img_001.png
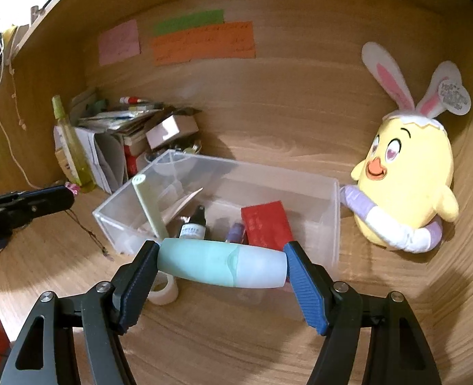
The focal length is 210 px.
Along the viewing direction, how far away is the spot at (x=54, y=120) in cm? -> 35.5 centimeters
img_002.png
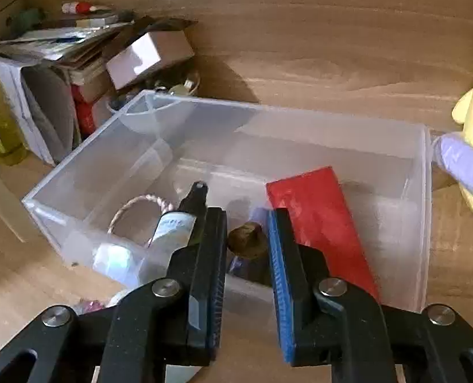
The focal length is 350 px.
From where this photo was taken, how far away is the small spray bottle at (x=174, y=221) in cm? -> 24.2 centimeters
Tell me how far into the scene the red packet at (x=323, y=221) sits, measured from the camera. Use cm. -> 25.2 centimeters
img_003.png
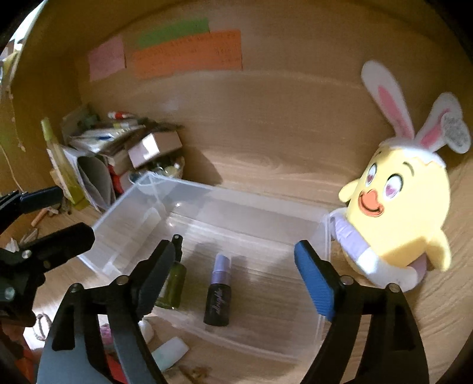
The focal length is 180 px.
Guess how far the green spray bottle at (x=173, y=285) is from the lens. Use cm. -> 17.3 centimeters
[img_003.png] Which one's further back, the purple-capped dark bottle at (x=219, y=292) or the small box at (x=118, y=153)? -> the small box
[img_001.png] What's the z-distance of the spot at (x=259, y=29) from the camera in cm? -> 25.3 centimeters
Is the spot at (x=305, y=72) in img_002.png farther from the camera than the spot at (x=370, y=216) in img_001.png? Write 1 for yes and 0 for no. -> 1
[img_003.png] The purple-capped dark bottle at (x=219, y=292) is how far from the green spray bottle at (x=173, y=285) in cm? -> 5.0 centimeters
